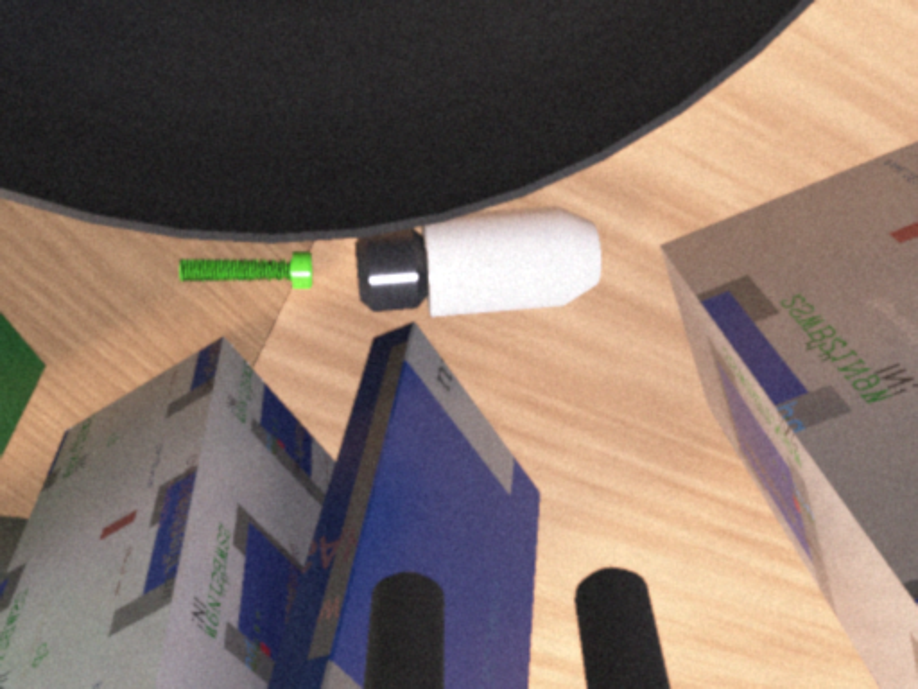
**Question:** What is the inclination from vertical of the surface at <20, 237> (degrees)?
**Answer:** 90°

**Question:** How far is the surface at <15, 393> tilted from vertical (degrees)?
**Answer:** 0°

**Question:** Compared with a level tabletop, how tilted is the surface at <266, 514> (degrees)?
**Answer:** 90°

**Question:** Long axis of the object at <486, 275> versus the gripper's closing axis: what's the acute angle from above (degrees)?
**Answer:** 0°

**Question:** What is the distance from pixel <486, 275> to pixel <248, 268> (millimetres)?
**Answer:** 49 mm

